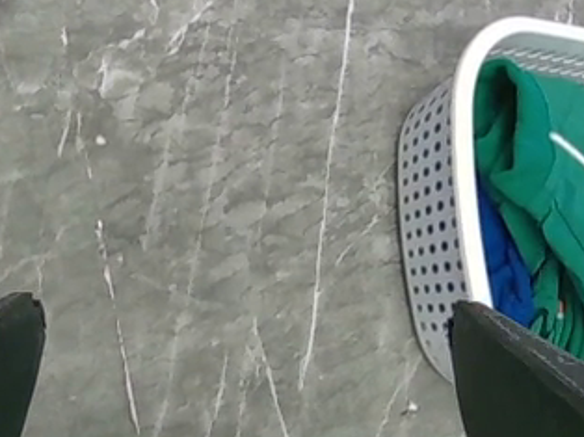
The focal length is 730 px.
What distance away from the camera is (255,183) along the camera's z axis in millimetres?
417

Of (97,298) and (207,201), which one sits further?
(207,201)

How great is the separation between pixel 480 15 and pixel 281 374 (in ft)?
1.019

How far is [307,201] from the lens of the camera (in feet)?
1.423

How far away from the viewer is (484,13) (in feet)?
1.793

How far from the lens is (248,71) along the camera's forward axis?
0.427m

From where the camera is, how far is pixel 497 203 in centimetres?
44.4

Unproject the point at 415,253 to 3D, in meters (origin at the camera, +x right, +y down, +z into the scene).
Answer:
(0.074, 0.021, 0.437)

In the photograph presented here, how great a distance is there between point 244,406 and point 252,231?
0.096 meters

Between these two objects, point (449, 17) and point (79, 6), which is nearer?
point (79, 6)

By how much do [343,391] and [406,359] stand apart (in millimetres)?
52

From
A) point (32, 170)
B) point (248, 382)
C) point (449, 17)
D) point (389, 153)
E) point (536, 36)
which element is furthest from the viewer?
point (449, 17)

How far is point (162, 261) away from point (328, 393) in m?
0.124

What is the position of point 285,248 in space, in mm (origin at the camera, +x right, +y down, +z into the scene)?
(-4, 17, 420)

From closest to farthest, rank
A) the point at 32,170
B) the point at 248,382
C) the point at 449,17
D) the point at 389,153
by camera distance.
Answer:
the point at 32,170 < the point at 248,382 < the point at 389,153 < the point at 449,17

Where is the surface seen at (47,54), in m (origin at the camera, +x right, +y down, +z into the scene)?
(-0.124, -0.083, 0.365)

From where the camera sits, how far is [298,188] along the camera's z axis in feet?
1.418

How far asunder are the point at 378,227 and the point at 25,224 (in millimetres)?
214

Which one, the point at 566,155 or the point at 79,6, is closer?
the point at 79,6

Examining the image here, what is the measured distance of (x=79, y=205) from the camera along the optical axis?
36.1cm

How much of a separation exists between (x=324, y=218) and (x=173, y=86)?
0.118m

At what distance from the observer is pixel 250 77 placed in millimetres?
427

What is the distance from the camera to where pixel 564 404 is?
0.094 metres
